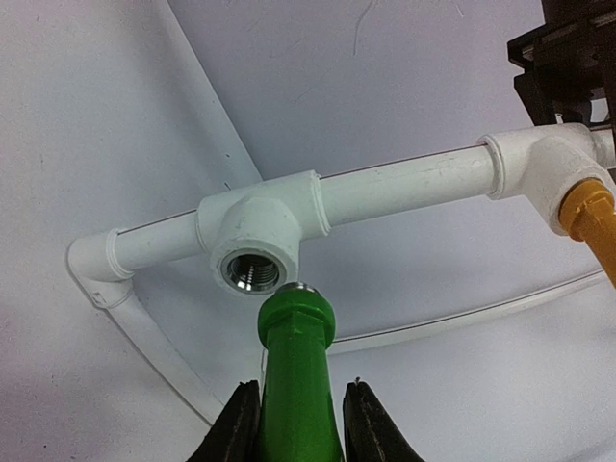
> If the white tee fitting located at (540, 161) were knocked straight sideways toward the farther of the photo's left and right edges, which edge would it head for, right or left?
left
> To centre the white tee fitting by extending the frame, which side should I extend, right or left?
right
